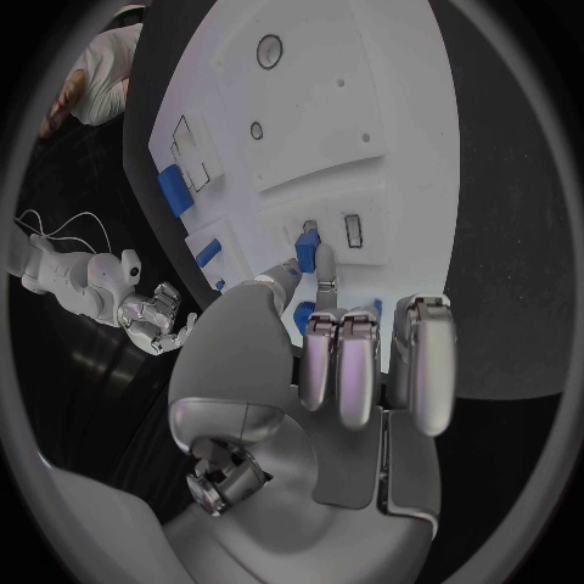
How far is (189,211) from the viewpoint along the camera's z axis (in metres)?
0.222

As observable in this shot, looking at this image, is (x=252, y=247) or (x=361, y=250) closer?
(x=361, y=250)

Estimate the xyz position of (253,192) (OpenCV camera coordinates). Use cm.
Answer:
(-4.2, -7.8, 14.9)

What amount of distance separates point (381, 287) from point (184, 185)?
0.264 metres

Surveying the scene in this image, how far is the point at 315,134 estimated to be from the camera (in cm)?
8.9

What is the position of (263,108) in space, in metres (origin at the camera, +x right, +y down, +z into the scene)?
(-0.024, -0.107, 0.091)

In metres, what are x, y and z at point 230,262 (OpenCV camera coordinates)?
(-0.091, -0.033, 0.218)

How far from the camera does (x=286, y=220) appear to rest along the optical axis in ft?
0.469

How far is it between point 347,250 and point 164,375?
1.086 metres

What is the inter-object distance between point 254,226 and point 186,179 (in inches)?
4.23

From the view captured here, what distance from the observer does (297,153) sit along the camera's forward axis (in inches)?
4.03

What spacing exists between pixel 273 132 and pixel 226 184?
0.270 ft

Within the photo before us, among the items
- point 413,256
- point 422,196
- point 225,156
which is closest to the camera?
point 422,196

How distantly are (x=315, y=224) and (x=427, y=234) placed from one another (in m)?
0.087

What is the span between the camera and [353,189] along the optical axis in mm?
102

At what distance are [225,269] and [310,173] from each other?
0.176m

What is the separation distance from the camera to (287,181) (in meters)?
0.127

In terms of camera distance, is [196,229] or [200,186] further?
[196,229]

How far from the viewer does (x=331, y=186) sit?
113 mm

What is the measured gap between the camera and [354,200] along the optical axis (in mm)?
104

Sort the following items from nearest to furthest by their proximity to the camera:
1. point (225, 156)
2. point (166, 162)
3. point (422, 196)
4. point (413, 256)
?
point (422, 196) < point (413, 256) < point (225, 156) < point (166, 162)

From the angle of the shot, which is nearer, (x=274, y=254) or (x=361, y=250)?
(x=361, y=250)

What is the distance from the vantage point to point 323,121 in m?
0.082
